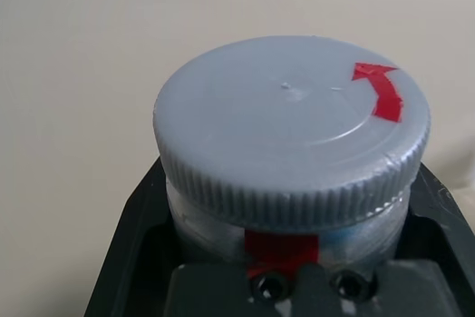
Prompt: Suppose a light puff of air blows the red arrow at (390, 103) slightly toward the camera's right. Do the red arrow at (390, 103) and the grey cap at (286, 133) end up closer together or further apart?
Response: Further apart

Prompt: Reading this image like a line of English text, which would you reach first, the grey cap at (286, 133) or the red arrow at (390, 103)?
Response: The grey cap

